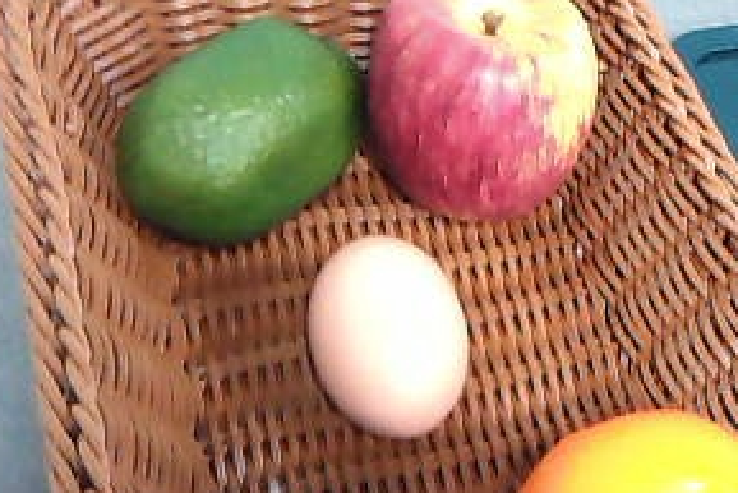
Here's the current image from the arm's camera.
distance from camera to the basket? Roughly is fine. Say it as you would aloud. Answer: twenty-eight centimetres
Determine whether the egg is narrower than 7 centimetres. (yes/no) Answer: yes
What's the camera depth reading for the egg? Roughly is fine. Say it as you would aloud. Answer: thirty-one centimetres
